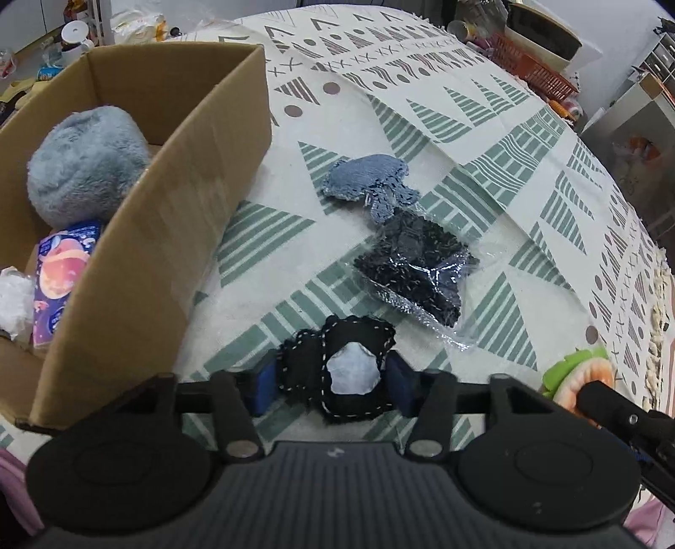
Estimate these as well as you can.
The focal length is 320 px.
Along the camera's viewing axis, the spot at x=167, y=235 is 10 cm out.
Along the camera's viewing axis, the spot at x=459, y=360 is 17 cm out.
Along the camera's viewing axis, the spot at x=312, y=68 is 26 cm out.
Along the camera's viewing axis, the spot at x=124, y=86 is 15 cm out.
